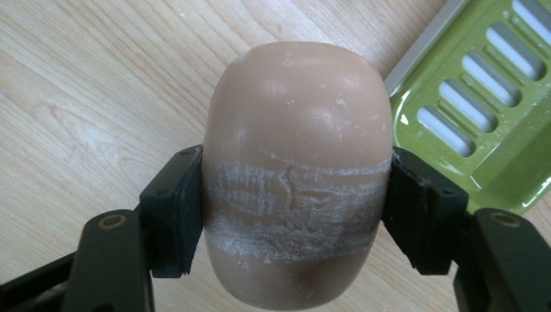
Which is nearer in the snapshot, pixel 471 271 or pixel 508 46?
pixel 471 271

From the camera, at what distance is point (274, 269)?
7.7cm

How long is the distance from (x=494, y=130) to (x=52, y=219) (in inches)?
10.63

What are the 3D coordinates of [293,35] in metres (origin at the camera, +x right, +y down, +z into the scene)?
(0.010, -0.064, 0.151)

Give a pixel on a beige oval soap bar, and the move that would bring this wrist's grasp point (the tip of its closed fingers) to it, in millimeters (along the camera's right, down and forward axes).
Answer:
(295, 176), offset (-4, -2, -45)

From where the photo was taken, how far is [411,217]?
0.076m

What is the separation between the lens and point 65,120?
160 millimetres

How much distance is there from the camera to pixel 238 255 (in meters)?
0.077

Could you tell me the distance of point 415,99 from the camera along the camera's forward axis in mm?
152

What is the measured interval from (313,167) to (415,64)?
11.7 cm

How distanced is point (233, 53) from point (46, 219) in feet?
0.512

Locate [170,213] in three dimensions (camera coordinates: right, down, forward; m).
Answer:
(-0.024, 0.013, 0.064)

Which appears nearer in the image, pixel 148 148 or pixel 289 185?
pixel 289 185

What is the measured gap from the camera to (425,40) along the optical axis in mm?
145

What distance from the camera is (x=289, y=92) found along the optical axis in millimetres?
60

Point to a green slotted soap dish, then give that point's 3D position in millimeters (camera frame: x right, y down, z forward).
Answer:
(480, 111), at (114, -25, 156)

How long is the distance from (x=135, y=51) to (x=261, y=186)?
126mm

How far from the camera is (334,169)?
67 mm
